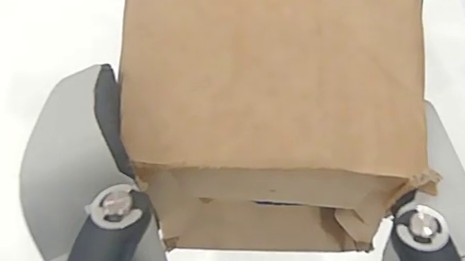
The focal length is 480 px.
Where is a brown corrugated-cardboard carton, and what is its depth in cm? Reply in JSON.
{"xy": [271, 34], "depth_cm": 10.4}
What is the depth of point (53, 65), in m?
0.443
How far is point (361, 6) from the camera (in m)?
0.109
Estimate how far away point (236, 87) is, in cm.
9.9
